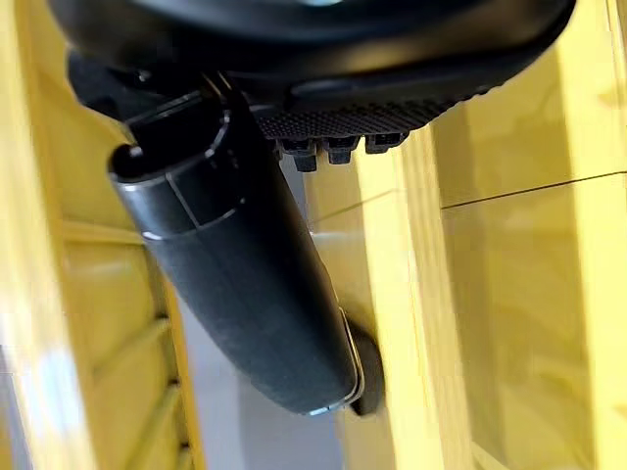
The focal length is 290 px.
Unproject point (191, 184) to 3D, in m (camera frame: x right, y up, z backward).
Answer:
(-0.023, 0.011, -0.055)

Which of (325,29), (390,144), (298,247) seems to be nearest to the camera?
(325,29)

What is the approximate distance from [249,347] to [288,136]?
59 mm

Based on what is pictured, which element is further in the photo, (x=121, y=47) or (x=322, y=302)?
(x=322, y=302)

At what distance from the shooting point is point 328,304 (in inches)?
3.24

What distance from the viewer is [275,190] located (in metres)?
0.07

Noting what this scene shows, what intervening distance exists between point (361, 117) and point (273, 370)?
70mm

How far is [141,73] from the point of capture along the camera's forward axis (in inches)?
2.05

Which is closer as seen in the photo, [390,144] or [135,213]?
[135,213]

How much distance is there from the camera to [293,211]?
0.234ft

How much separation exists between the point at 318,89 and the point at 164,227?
0.134 ft

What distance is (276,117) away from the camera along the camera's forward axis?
0.229 feet

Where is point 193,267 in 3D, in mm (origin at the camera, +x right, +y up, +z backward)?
(-26, -5, -64)

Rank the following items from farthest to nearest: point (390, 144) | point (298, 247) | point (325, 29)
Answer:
point (390, 144) > point (298, 247) > point (325, 29)

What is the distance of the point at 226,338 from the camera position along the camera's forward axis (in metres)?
0.07

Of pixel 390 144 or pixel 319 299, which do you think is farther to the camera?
pixel 390 144

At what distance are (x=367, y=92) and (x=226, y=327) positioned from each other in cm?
6.1

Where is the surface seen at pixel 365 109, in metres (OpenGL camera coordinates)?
(0.012, 0.030, -0.066)

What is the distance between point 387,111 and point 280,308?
0.174 ft

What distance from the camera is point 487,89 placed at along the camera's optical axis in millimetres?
58

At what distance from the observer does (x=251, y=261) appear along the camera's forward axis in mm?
65

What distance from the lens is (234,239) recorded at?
0.203 ft
